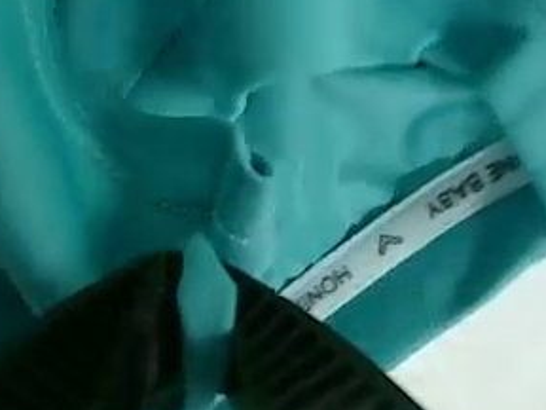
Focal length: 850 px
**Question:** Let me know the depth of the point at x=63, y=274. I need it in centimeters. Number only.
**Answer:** 14.8

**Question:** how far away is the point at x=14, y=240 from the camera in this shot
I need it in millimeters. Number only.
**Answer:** 144

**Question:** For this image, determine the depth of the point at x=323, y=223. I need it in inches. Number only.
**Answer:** 6.5

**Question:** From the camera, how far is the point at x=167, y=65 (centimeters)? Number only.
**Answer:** 15.3

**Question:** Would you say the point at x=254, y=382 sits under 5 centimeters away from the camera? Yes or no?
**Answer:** No.

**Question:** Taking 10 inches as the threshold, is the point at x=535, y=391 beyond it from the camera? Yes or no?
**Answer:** No.

